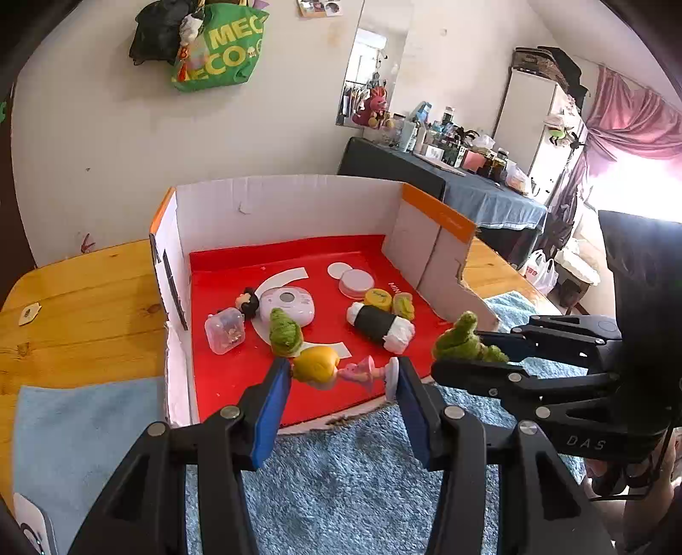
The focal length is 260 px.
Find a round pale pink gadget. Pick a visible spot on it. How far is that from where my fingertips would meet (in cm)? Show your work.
Where the fingertips would meet: pixel (341, 364), depth ~ 13.1 cm
Round pale pink gadget: pixel (356, 282), depth ~ 29.4 cm
Forward = object depth - fingertip depth = 29.4 - 13.1 = 16.3 cm
Right of the fingertips ~ 1.7 cm
Down from the fingertips ~ -5.0 cm
Total distance = sqrt(forward**2 + right**2 + down**2) = sqrt(16.3**2 + 1.7**2 + (-5.0)**2) = 17.1 cm
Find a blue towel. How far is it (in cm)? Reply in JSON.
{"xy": [349, 490], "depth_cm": 14.1}
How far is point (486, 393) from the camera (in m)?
0.113
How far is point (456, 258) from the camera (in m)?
0.262
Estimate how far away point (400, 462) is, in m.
0.161
